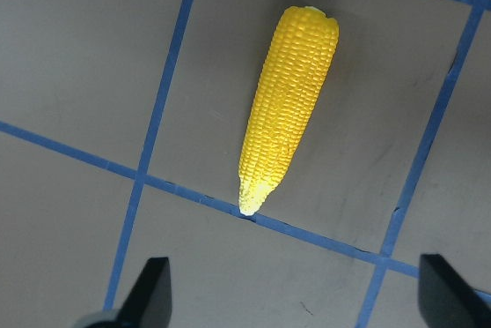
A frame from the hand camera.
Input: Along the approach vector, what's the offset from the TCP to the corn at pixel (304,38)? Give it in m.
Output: About 0.160 metres along the axis.
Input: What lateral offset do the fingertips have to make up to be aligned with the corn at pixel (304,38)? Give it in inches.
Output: 0.9 inches right, approximately.
